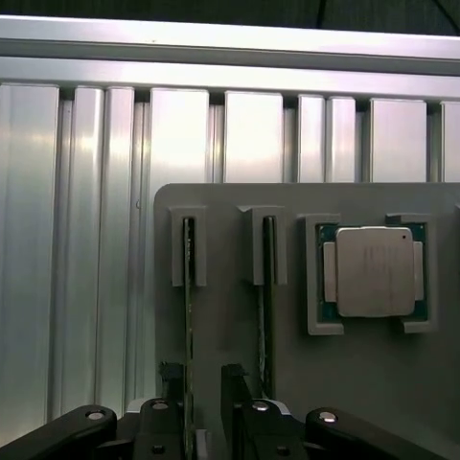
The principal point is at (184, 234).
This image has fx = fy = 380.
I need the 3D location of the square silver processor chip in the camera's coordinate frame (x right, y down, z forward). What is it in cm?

(9.1, 1.3, 17.9)

